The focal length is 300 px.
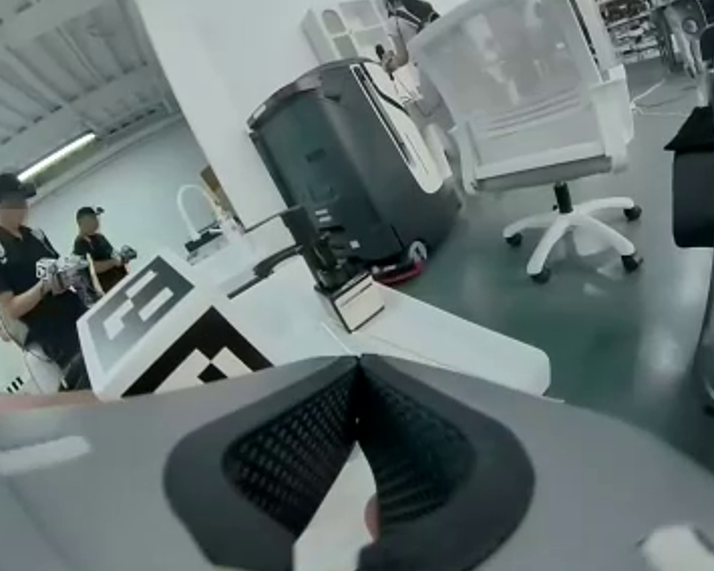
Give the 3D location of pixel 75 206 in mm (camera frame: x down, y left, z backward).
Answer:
(-918, 4200, -3456)

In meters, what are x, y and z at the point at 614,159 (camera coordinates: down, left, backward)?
(-0.271, -0.640, -0.566)

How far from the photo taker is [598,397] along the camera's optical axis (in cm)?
57.3

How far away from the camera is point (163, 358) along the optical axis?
0.349 ft

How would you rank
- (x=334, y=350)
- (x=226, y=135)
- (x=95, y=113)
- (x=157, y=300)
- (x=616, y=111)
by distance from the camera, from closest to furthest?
1. (x=157, y=300)
2. (x=334, y=350)
3. (x=616, y=111)
4. (x=226, y=135)
5. (x=95, y=113)

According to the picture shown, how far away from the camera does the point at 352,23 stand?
204.5 cm

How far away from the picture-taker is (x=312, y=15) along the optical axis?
1.901m

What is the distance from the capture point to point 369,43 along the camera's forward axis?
2.161 metres

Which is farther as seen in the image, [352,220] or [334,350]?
[352,220]

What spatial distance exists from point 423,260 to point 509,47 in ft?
3.240

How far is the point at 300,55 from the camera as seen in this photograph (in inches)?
81.90

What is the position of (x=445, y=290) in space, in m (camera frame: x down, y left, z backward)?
(0.027, -0.348, -1.192)

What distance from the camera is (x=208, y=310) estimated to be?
0.383 ft

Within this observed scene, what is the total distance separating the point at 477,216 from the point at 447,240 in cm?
24.1

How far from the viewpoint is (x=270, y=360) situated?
13.7cm

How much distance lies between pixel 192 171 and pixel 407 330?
15.931 ft

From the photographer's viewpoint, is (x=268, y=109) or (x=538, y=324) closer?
(x=538, y=324)

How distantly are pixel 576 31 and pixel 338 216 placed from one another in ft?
3.740

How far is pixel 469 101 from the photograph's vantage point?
737 millimetres

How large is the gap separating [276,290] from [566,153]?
2.693 ft

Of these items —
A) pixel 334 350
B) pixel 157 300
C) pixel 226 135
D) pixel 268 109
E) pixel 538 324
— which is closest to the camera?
pixel 157 300

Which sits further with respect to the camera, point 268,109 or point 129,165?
point 129,165

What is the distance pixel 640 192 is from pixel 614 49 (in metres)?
4.367
